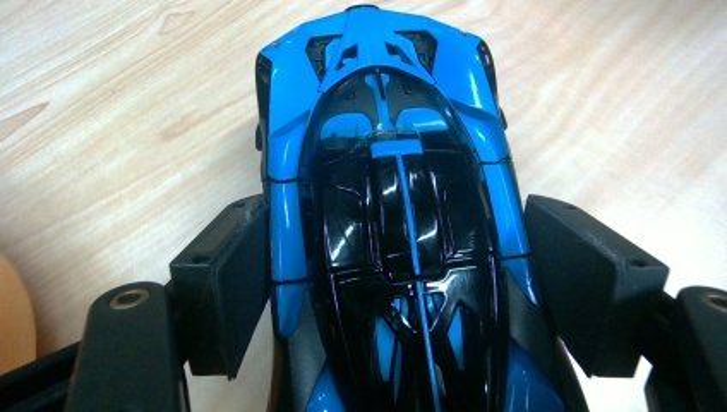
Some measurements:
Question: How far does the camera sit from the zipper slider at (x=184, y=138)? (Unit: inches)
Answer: I don't see any zipper slider in this image.

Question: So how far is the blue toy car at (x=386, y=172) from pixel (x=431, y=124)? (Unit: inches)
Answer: The Euclidean distance from the blue toy car at (x=386, y=172) to pixel (x=431, y=124) measures 0.7 in.

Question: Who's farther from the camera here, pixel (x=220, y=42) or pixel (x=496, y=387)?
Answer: Comparing how far pixel (x=220, y=42) and pixel (x=496, y=387) are from the camera, the farther is pixel (x=220, y=42).

